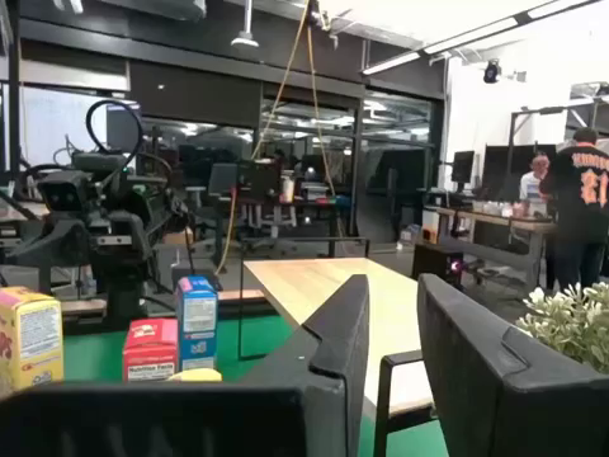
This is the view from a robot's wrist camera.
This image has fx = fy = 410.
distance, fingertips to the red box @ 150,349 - 0.335 meters
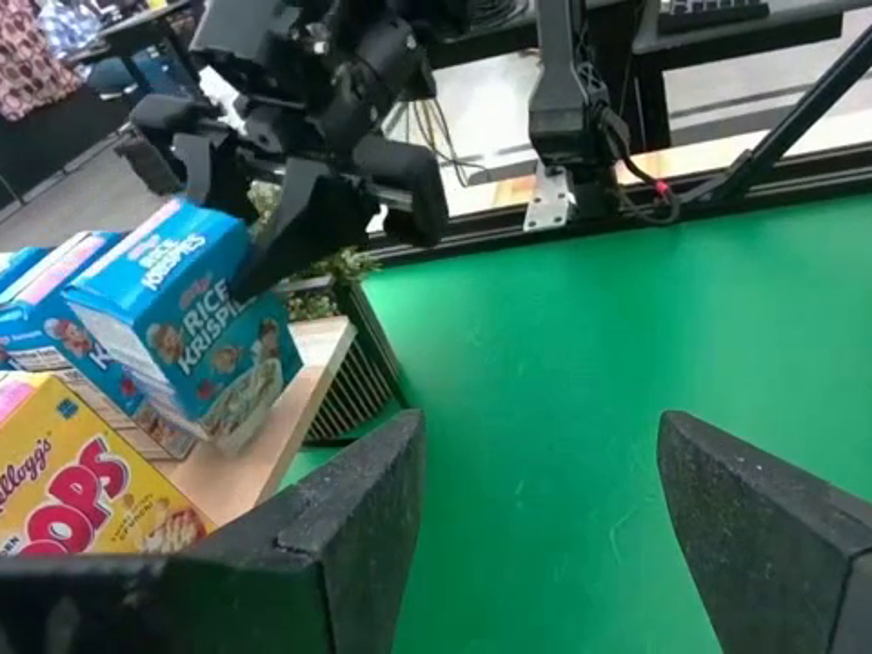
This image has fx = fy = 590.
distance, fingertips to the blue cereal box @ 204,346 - 0.228 meters
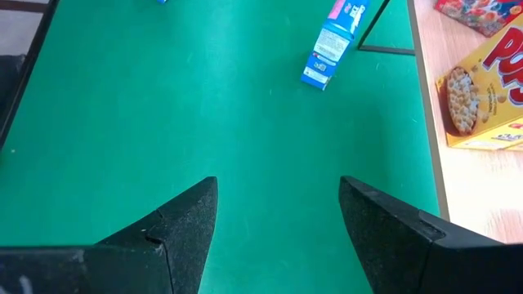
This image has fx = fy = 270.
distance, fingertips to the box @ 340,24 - 0.267 meters
